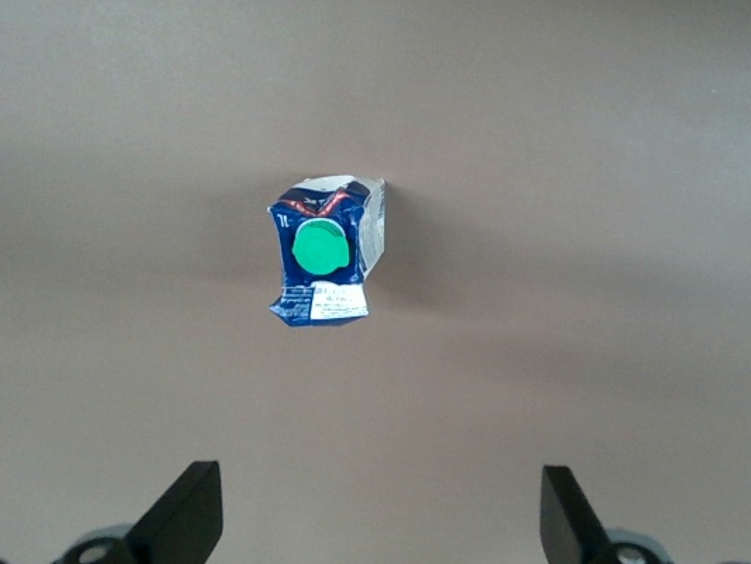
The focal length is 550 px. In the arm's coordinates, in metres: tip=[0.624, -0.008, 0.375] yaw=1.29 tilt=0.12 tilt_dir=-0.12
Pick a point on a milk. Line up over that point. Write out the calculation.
Milk: at (328, 252)
Spot straight below the gripper: (399, 252)
Gap right in the image ≈ -0.040 m
Gap up in the image ≈ 0.037 m
Image right, in the arm's axes = (cos(yaw), sin(yaw)) = (cos(1.29), sin(1.29)) = (0.277, 0.961)
Image up, in the arm's axes = (-sin(yaw), cos(yaw)) = (-0.961, 0.277)
Move = gap right × image right + gap up × image up = -0.040 × (0.277, 0.961) + 0.037 × (-0.961, 0.277) = (-0.047, -0.028) m
Target = tip + move = (0.624, -0.008) + (-0.047, -0.028) = (0.577, -0.036) m
Distance to move = √((-0.047)² + (-0.028)²) = 0.055 m
Lined up before the move (within 0.02 m)? 0.055 ≥ 0.02, so no
